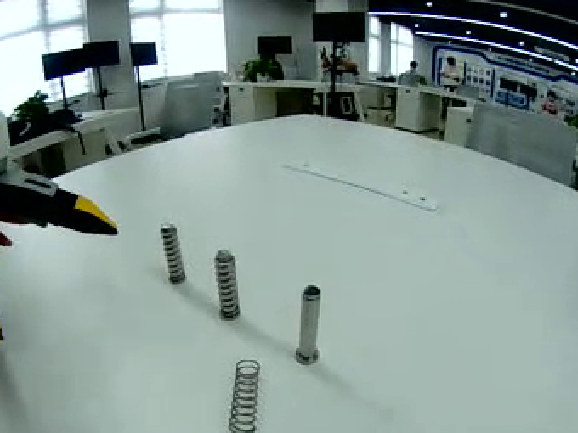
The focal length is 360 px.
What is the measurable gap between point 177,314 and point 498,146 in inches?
52.88

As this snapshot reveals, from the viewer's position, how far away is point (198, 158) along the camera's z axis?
2.497 feet

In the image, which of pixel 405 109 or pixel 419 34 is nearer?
pixel 405 109

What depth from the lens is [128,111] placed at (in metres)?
2.19

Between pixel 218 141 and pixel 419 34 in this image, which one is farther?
pixel 419 34

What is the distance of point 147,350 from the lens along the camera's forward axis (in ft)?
0.80

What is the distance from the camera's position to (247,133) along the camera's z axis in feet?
3.28

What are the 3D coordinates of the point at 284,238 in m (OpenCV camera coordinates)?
(-0.005, 0.025, 0.414)

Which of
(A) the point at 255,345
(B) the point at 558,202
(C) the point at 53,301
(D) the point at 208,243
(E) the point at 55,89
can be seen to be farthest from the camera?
(E) the point at 55,89

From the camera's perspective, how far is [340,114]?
417.8cm

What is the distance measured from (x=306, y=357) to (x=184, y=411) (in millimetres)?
95

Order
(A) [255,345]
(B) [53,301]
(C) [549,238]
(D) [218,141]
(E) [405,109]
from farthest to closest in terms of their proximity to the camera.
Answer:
(E) [405,109], (D) [218,141], (C) [549,238], (B) [53,301], (A) [255,345]

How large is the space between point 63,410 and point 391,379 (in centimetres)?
23.6

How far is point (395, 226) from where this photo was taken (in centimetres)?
45.2

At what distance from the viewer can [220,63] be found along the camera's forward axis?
208.02 inches

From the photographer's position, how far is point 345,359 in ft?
0.80

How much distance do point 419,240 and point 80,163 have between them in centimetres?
277.6

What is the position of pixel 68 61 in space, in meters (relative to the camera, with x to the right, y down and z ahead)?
(-2.513, -2.054, 3.474)

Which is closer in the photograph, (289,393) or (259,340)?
(289,393)

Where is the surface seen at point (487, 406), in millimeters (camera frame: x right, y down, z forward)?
(144, 123, 198)

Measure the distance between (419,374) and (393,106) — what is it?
6378 millimetres

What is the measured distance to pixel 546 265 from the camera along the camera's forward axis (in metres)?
0.39

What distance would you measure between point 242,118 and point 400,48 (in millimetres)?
4863
